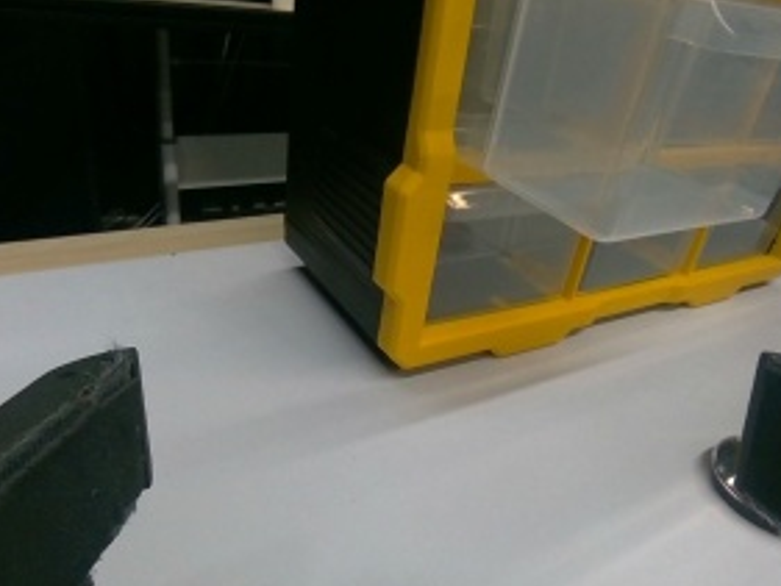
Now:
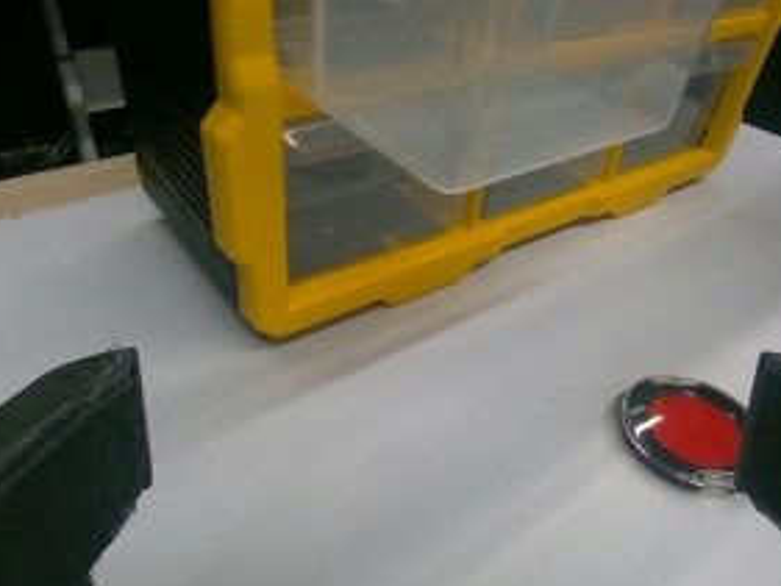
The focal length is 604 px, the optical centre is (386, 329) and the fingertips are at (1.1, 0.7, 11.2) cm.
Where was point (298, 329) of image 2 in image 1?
[423, 364]
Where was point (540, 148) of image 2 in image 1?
[659, 219]
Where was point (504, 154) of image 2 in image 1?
[631, 220]
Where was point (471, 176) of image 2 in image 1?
[616, 229]
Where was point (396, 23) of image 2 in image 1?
[541, 127]
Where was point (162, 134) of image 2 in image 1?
[333, 191]
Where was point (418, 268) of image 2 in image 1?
[525, 325]
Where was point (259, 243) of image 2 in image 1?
[412, 281]
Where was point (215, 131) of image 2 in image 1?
[398, 185]
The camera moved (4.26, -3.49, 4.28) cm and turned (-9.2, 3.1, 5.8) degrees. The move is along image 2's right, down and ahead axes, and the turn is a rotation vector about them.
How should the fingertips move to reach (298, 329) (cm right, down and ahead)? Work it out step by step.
Match in image 1: (423, 364)
Lens distortion: small
With the camera's turn undone = (423, 364) rotated by (9.2, -3.1, -5.8) degrees = (389, 265)
Parallax in x = 389 − 298 = 91 px
Pixels from centre = 389 − 386 = 3 px
Depth = (focal length × move right − pixels from centre × move ahead) ÷ parallax = (604 × 4.26 − 3 × 4.28) ÷ 91 = (2573.04 − 12.84) ÷ 91 = 2560.2 ÷ 91 = 28.1 cm
Right of the camera = (x − centre x) × depth ÷ focal length = (298 − 386) × 28.1 ÷ 604 = -4.1 cm
Down from the camera = (y − centre y) × depth ÷ focal length = (329 − 329) × 28.1 ÷ 604 = 0.0 cm
Offset = (right, down, depth) − fingertips = (-4.1, 0.0, 28.1) − (1.1, 0.7, 11.2) = (-5.2, -0.7, 16.9) cm
If I closed now, would that point be between the fingertips? no
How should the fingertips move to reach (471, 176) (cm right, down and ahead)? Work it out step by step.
Match in image 1: (616, 229)
Lens distortion: small
With the camera's turn undone = (616, 229) rotated by (9.2, -3.1, -5.8) degrees = (572, 107)
Parallax in x = 572 − 471 = 101 px
Pixels from centre = 572 − 386 = 186 px
Depth = (focal length × move right − pixels from centre × move ahead) ÷ parallax = (604 × 4.26 − 186 × 4.28) ÷ 101 = (2573.04 − 796.08) ÷ 101 = 1776.96 ÷ 101 = 17.6 cm
Right of the camera = (x − centre x) × depth ÷ focal length = (471 − 386) × 17.6 ÷ 604 = 2.5 cm
Down from the camera = (y − centre y) × depth ÷ focal length = (176 − 329) × 17.6 ÷ 604 = -4.5 cm
Offset = (right, down, depth) − fingertips = (2.5, -4.5, 17.6) − (1.1, 0.7, 11.2) = (1.4, -5.2, 6.4) cm
If I closed now, would that point be between the fingertips? no
